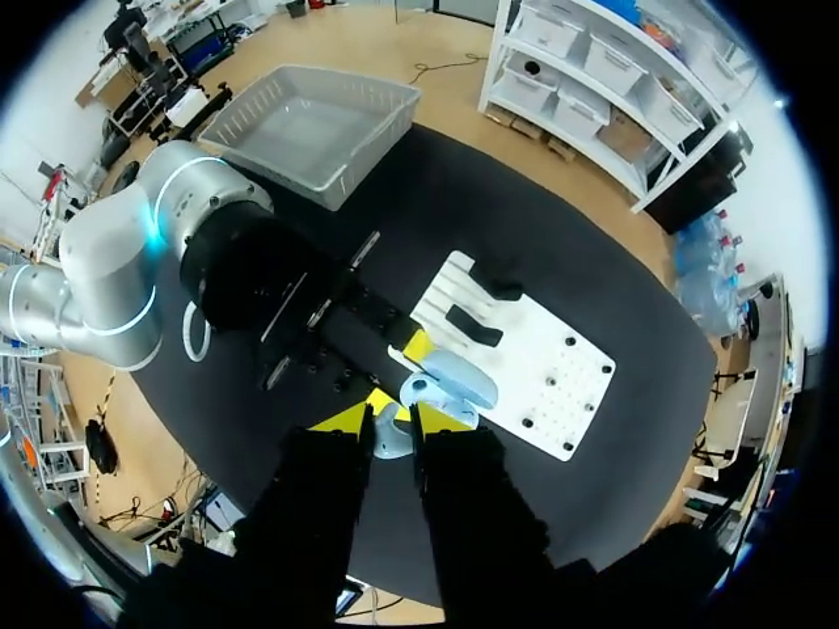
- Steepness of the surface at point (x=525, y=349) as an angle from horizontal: 0°
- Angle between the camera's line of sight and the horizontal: 80°
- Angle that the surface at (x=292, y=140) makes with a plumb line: 90°
